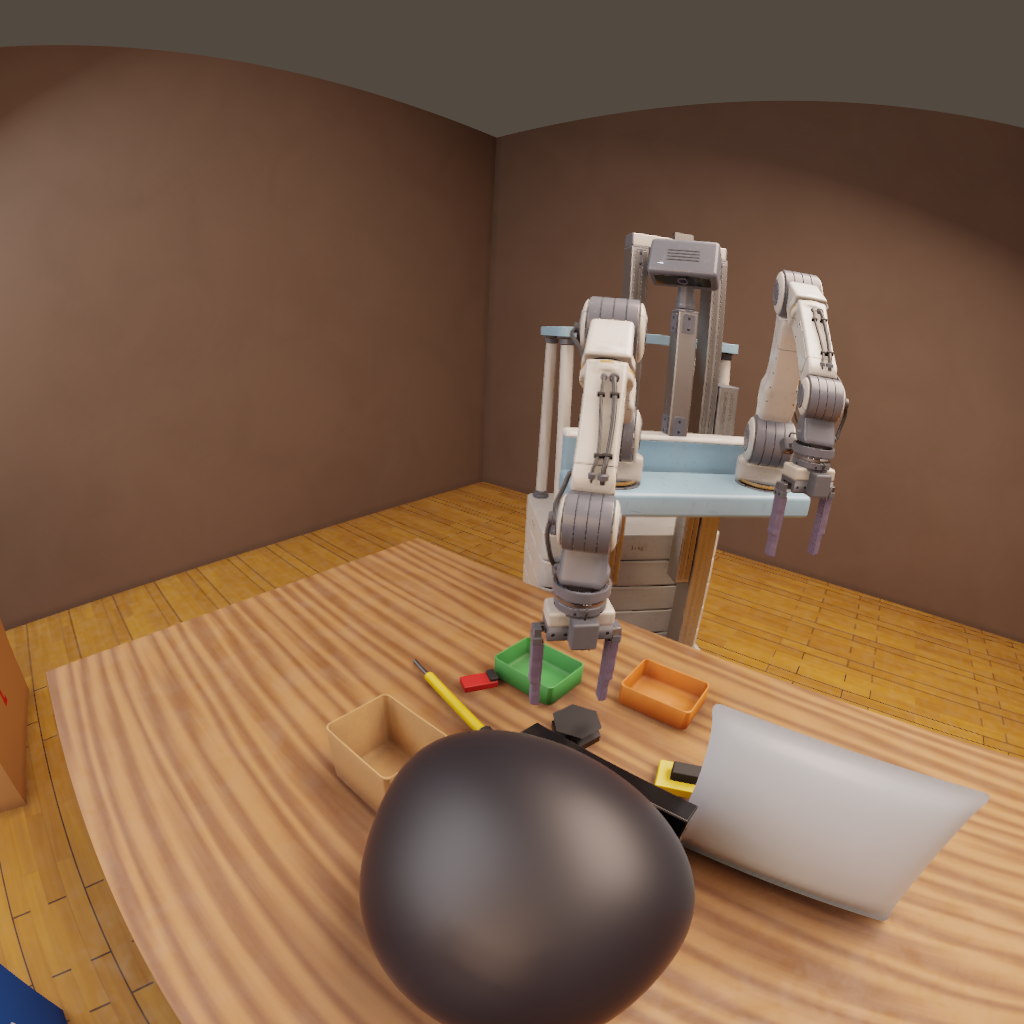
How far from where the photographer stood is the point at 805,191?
2.03 metres

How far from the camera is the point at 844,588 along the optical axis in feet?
7.93

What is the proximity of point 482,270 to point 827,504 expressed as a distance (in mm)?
3197

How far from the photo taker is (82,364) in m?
1.65

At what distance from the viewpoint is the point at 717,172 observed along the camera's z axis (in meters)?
2.29

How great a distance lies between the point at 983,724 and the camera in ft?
4.27

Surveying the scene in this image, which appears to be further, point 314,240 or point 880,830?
point 314,240

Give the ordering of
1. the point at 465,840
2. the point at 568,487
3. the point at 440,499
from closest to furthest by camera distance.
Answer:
1. the point at 465,840
2. the point at 568,487
3. the point at 440,499

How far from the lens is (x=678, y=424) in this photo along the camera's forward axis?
1.11 meters

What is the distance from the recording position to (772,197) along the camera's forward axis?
7.057 ft

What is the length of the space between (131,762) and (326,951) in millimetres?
397

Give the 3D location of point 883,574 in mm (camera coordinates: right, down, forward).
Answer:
(1957, 329, 2264)

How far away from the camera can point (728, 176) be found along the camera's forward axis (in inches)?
88.86

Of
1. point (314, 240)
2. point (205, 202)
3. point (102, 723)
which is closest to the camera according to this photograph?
point (102, 723)

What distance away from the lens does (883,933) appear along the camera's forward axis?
33.4 cm

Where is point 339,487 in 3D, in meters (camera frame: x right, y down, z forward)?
(-1.010, -0.143, 2.950)

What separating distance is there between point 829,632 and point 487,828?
2.25m

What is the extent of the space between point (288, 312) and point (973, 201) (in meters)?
3.50

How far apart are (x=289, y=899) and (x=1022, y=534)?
10.049ft

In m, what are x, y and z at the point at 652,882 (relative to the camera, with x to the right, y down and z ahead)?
(0.094, 0.248, 0.281)

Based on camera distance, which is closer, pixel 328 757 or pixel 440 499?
pixel 328 757

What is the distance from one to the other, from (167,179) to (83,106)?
589 millimetres

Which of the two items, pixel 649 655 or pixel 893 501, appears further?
pixel 893 501
